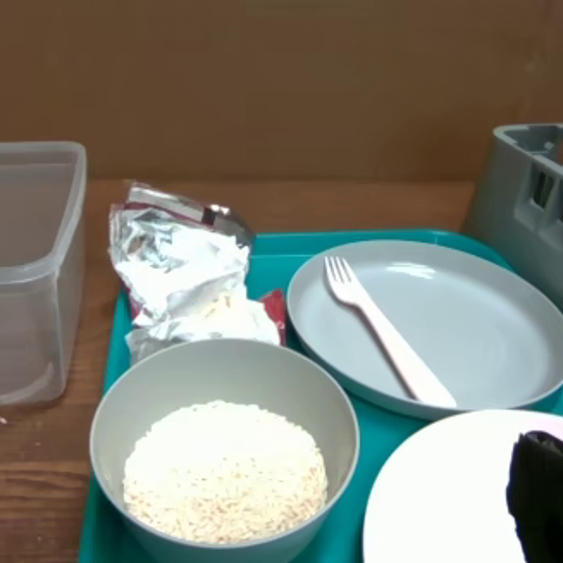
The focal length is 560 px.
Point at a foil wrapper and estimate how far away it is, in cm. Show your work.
Pixel: (181, 241)
Endpoints: (118, 274), (248, 258)
Size in the image = sqrt((248 - 118)**2 + (274 - 258)**2) = 131 px
True size ~ 8.9 cm
Distance = focal length * true size / size in the image = 560 * 8.9 / 131 = 38.0 cm
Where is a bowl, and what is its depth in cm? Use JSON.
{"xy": [231, 371], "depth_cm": 30.3}
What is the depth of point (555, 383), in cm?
33.5
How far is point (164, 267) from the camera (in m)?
0.377
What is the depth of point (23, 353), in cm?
29.7
